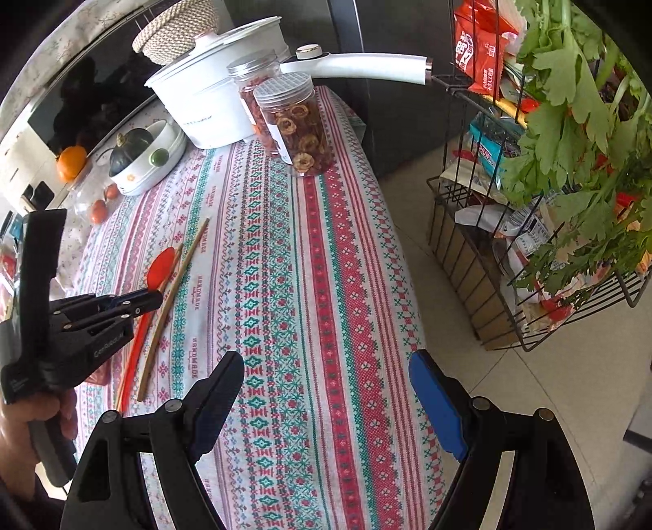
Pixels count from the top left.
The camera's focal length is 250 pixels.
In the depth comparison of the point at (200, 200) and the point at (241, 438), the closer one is the point at (241, 438).
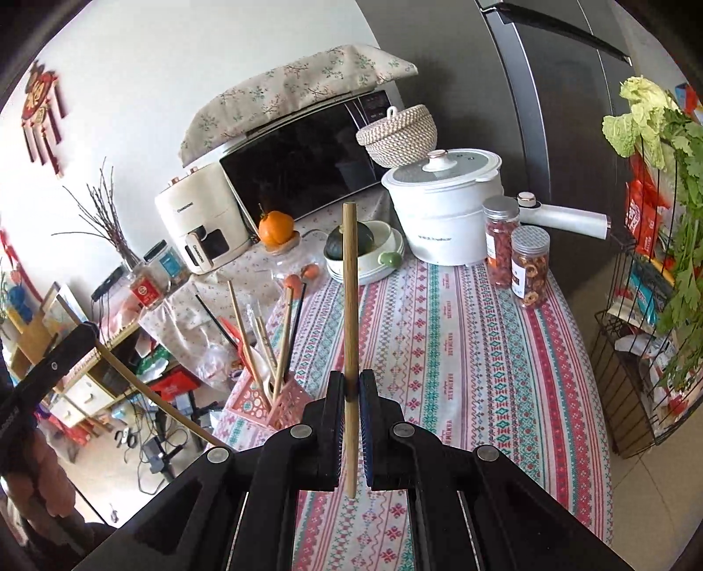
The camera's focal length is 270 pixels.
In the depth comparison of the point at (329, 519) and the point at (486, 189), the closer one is the point at (329, 519).
